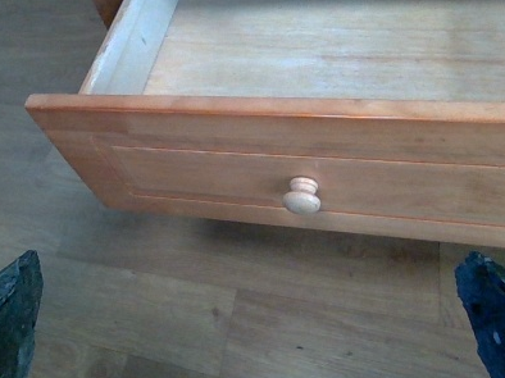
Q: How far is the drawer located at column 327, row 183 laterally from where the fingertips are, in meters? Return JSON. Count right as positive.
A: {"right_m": 0.075}
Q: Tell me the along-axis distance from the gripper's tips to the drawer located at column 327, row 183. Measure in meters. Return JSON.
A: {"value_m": 0.202}
